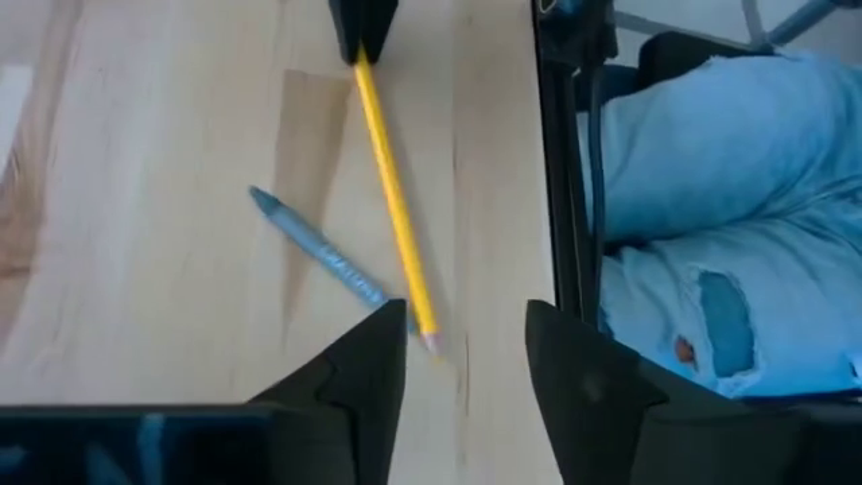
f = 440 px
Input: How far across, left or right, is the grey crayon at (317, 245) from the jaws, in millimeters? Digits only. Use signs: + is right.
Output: -61
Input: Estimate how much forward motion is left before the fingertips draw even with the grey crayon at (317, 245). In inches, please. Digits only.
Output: 3.1
